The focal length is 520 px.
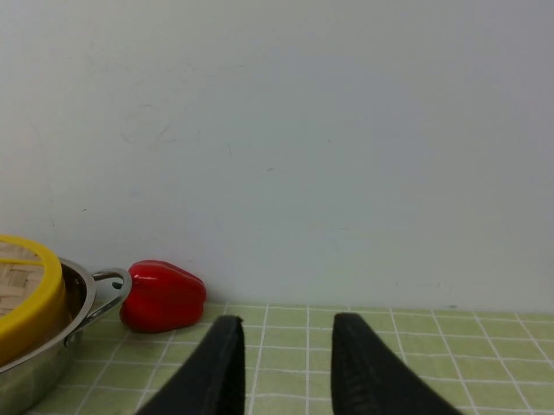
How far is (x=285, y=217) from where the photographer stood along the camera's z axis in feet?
1.941

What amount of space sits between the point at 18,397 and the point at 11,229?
0.873 ft

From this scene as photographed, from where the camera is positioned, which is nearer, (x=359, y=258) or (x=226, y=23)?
(x=226, y=23)

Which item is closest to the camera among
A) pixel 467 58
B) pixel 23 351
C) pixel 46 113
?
pixel 23 351

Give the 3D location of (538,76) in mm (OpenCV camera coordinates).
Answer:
(259, -130, 527)

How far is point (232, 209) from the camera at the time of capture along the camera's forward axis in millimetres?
591

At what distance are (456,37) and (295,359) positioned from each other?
0.354 meters

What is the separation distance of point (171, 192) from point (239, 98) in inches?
5.17

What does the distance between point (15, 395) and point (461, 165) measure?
1.537ft

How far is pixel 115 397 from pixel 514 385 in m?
0.358

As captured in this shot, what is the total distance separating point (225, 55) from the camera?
53.8 centimetres

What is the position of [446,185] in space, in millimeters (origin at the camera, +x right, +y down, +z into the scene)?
(183, -23, 570)

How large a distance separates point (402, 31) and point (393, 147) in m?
0.116

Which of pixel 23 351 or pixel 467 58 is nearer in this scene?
pixel 23 351

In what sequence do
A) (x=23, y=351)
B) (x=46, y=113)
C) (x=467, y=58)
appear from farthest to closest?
(x=46, y=113)
(x=467, y=58)
(x=23, y=351)

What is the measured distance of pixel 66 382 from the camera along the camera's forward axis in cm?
47.4

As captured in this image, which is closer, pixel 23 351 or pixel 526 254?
pixel 23 351

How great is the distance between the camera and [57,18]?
534 millimetres

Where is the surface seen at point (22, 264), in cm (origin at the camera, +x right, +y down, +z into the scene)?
(-23.2, 5.2, 47.6)

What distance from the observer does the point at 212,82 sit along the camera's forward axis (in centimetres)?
54.8

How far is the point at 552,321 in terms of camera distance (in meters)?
0.592

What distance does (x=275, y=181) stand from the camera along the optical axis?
579mm

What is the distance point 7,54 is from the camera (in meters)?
0.548
